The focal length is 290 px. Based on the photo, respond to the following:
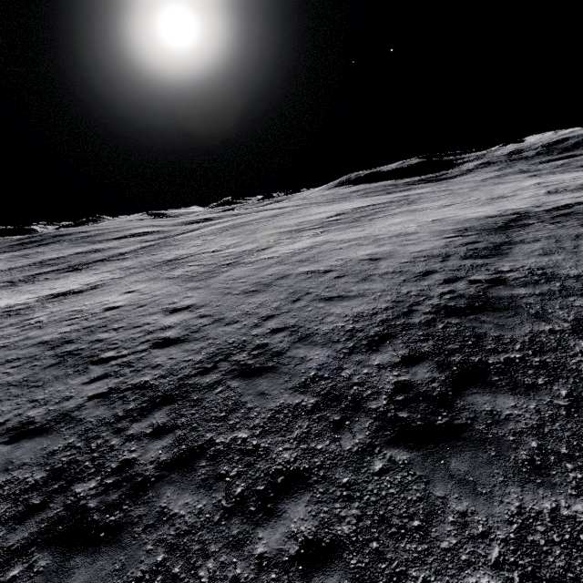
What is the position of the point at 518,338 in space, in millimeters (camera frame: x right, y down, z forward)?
(5056, 1044, 6484)

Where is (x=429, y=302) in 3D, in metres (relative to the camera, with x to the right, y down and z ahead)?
(4.05, 0.33, 8.55)

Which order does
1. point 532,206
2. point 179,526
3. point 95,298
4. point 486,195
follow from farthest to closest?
point 486,195 > point 95,298 > point 532,206 > point 179,526

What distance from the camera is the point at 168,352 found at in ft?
31.6

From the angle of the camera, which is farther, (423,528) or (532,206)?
(532,206)

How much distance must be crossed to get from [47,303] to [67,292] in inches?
114

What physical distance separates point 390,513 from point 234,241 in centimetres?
2745

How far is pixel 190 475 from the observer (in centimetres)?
530

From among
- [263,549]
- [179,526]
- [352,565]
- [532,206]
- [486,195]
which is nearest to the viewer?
[352,565]

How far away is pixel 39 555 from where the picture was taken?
462cm

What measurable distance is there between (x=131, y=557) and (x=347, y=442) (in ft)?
12.2

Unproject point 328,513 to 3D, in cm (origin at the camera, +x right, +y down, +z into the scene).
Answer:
(54, 326, 429)

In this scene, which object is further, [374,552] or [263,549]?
[263,549]

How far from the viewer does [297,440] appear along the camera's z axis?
5469 millimetres

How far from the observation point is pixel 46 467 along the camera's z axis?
619cm

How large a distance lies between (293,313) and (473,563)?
730 cm

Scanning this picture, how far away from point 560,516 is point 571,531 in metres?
0.16

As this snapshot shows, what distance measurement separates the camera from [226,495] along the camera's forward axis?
15.9 feet

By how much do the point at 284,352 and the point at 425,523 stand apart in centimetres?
479

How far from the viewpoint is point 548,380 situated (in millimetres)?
5387

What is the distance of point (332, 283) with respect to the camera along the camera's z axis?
11.6 meters

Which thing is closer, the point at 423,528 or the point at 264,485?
the point at 423,528

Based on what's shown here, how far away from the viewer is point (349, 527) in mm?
4070
